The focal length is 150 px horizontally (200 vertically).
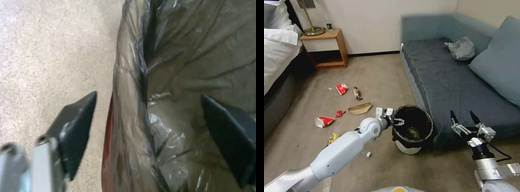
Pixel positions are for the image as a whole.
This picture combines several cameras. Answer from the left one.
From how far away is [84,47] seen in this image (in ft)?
1.108

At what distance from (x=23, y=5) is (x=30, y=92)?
158 millimetres

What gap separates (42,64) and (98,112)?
0.133 metres

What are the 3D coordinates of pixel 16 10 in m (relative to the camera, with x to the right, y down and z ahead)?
(-0.237, -0.137, 0.313)

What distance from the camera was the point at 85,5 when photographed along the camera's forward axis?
1.219ft

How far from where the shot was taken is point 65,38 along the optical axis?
0.329 metres

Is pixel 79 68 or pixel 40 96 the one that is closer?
pixel 40 96

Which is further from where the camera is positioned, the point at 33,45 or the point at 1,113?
the point at 33,45

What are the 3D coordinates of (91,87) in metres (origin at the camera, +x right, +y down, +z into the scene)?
(-0.078, -0.014, 0.316)

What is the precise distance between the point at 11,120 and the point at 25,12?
0.181m

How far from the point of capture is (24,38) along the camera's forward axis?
301mm

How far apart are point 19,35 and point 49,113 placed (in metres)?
0.142

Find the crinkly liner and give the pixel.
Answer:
[196, 57]

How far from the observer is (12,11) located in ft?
1.015

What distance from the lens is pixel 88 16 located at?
1.197 feet

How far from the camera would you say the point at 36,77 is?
28.6cm

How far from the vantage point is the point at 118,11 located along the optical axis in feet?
1.320
